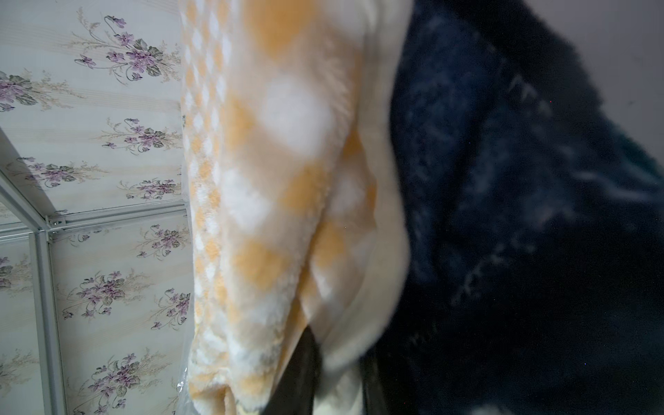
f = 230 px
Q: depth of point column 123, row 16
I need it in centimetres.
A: 38 centimetres or so.
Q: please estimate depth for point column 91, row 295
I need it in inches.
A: I'd say 26 inches.
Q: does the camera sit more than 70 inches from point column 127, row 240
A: no
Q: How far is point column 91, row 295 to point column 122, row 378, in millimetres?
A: roughly 231 millimetres
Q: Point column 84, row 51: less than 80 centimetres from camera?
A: yes
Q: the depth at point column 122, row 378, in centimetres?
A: Its depth is about 62 centimetres.
